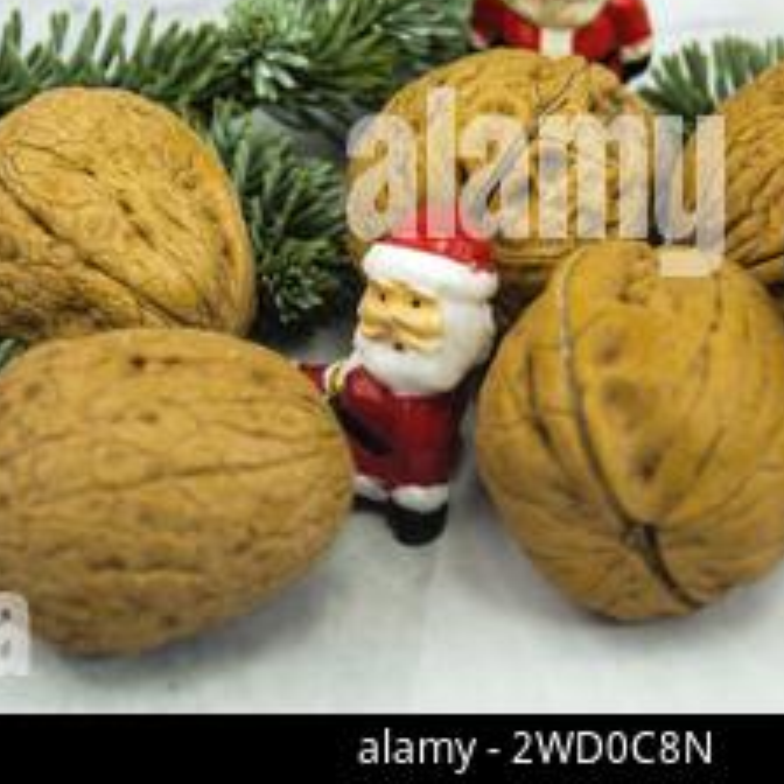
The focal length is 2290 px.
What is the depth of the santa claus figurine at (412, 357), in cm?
25.8
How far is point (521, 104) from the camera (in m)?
0.27
